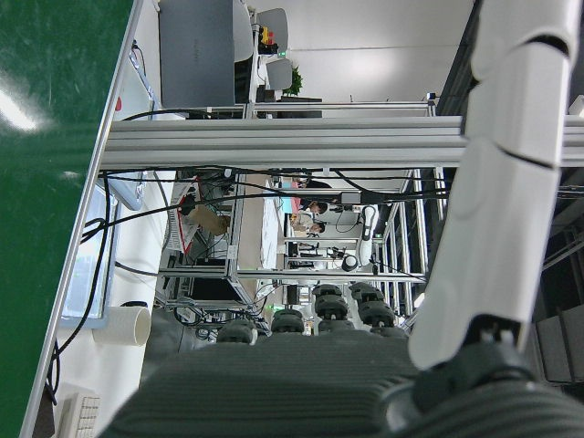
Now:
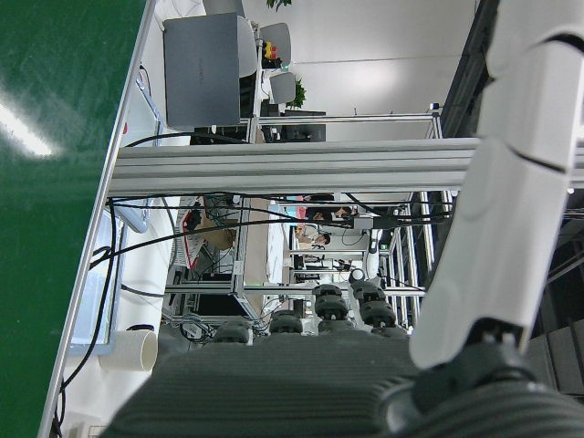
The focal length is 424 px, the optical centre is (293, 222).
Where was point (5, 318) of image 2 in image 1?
[3, 267]
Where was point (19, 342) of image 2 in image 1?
[16, 292]
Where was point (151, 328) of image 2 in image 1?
[145, 304]
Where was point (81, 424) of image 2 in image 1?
[75, 395]
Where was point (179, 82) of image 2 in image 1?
[174, 63]
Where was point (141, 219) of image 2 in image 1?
[135, 197]
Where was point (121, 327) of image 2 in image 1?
[115, 303]
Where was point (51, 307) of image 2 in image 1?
[47, 263]
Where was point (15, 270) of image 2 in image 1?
[12, 223]
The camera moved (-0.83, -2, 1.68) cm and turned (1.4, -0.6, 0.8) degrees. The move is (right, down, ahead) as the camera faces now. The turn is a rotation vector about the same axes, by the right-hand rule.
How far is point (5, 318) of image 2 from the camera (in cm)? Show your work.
In image 1: (3, 267)
Lens distortion: small
Corrected for the turn = (3, 267) rotated by (-1.4, 0.6, -0.8) degrees = (9, 281)
Shift in y = 281 − 318 = -37 px
Pixels from centre = 281 − 222 = 59 px
Depth = (focal length × move down − pixels from centre × move ahead) ÷ shift = (424 × (-2) − 59 × 1.68) ÷ (-37) = (-848 − 99.12) ÷ (-37) = -947.12 ÷ (-37) = 25.6 cm
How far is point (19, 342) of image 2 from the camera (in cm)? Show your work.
In image 1: (16, 292)
Lens distortion: small
Corrected for the turn = (16, 292) rotated by (-1.4, 0.6, -0.8) degrees = (22, 306)
Shift in y = 306 − 342 = -36 px
Pixels from centre = 306 − 222 = 84 px
Depth = (focal length × move down − pixels from centre × move ahead) ÷ shift = (424 × (-2) − 84 × 1.68) ÷ (-36) = (-848 − 141.12) ÷ (-36) = -989.12 ÷ (-36) = 27.5 cm
